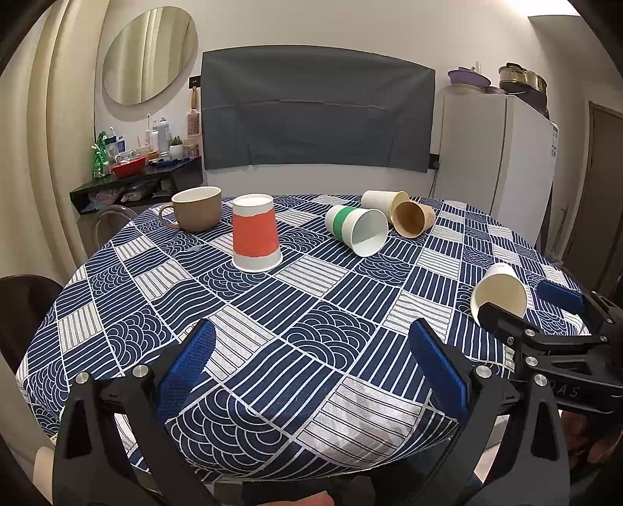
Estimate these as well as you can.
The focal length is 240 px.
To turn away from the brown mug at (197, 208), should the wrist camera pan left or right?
right
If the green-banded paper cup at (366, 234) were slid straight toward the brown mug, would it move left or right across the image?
left
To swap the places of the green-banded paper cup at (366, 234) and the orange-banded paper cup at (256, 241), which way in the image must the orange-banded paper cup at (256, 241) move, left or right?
right
